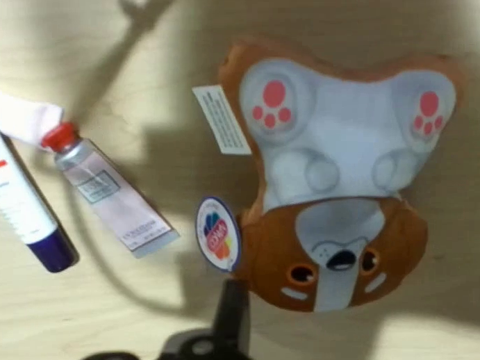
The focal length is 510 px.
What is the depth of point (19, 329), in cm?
31.7
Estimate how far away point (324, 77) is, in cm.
18.3
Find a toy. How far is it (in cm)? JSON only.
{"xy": [332, 143], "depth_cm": 19.0}
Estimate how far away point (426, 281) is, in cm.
31.1
